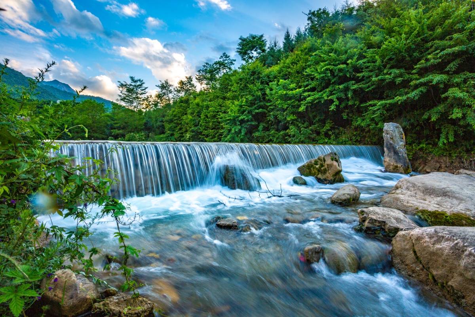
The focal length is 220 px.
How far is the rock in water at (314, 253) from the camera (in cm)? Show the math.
Opposite edges: (302, 253), (323, 253)
True size ≈ 27.7 cm
Size in the image = 323 − 302 = 21 px
Depth = focal length × true size ÷ size in the image = 220 × 27.7 ÷ 21 = 290.2 cm
